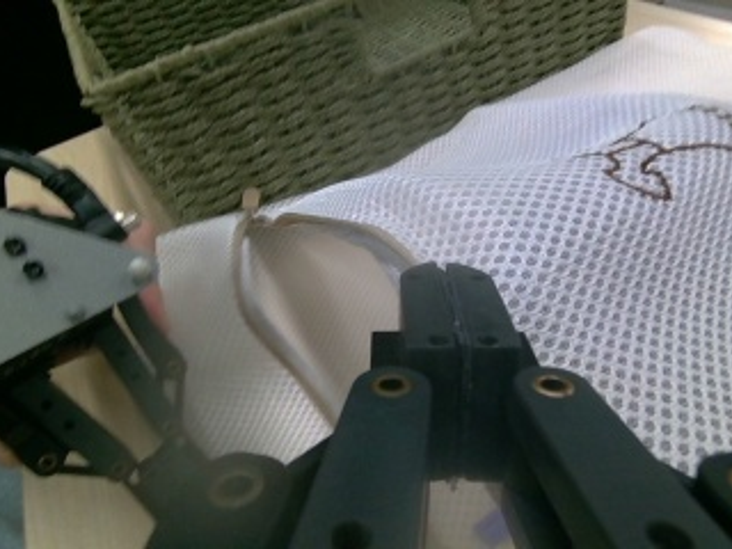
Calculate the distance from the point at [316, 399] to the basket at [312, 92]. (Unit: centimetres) 18.2 centimeters
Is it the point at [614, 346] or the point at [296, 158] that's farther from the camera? the point at [296, 158]
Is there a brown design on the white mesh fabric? Yes, there is a brown line design on the fabric at the upper right.
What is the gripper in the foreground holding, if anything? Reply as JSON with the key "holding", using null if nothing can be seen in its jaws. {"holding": null}
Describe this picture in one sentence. A black gripper with its jaws closed is above a white mesh bag or cloth on a light wooden surface, with a green woven basket behind it and part of another metal and black mechanism at the left.
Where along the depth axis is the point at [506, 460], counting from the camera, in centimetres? 7.8 centimeters
